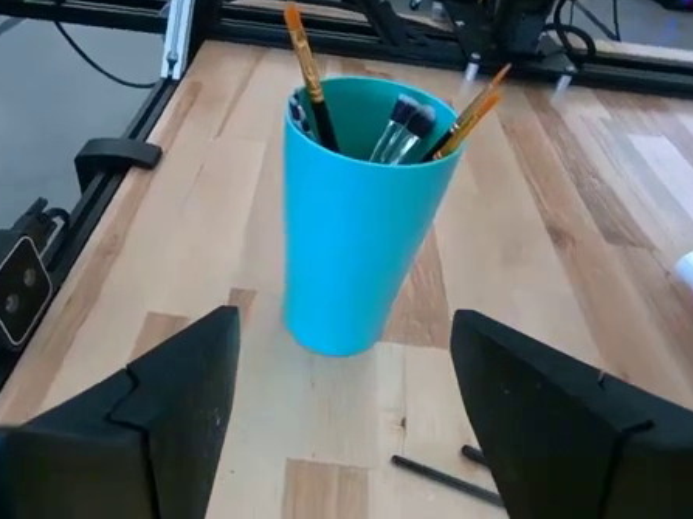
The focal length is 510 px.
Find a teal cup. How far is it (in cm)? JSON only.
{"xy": [363, 203], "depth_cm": 20.0}
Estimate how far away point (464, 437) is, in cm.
24.8
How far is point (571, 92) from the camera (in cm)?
57.6
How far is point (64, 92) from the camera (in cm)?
213.0
